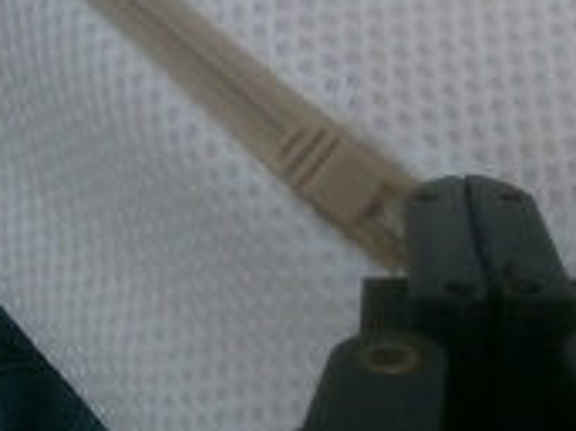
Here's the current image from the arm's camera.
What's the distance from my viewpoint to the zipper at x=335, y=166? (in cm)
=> The depth is 11.8 cm.
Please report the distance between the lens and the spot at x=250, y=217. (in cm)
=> About 12.6 cm.
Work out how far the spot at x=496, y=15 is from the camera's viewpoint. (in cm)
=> 12.3 cm.
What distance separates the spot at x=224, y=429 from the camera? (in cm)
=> That's 12.8 cm.
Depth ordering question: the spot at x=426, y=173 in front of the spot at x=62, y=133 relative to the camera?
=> Yes.
